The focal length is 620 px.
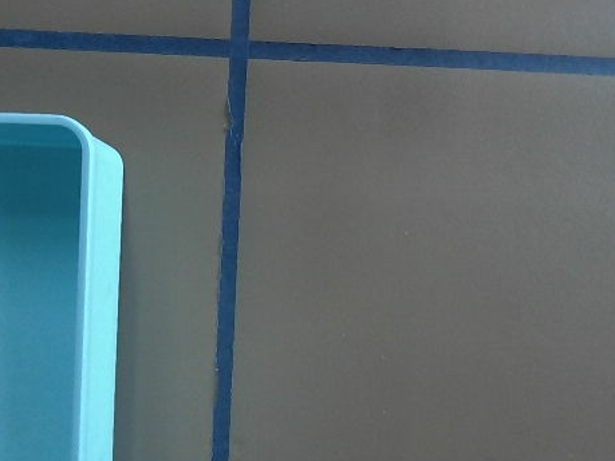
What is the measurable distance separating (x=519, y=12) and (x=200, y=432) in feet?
1.011

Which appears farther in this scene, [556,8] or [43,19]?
[556,8]

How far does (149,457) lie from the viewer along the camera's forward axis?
36.8 cm

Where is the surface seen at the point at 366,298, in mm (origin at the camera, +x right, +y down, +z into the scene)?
(34, 40, 370)

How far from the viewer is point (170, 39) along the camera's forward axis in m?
0.347

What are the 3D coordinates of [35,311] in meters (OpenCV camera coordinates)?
(-0.157, 0.047, 0.351)

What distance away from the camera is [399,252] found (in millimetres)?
369

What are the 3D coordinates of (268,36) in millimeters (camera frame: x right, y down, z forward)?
(-22, -112, 351)

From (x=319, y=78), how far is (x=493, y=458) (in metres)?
0.248

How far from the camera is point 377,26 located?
0.356 metres

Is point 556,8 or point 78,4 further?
point 556,8

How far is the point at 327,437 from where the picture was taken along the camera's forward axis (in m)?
0.376

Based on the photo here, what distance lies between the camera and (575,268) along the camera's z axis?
0.379 meters

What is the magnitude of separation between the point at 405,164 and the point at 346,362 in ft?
0.399

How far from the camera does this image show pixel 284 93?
35.5 centimetres

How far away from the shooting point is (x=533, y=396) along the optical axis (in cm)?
38.4

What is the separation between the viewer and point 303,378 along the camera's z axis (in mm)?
372

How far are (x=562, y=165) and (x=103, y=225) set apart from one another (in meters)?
0.263

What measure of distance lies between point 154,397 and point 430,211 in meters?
0.195

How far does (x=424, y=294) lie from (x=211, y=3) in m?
0.210
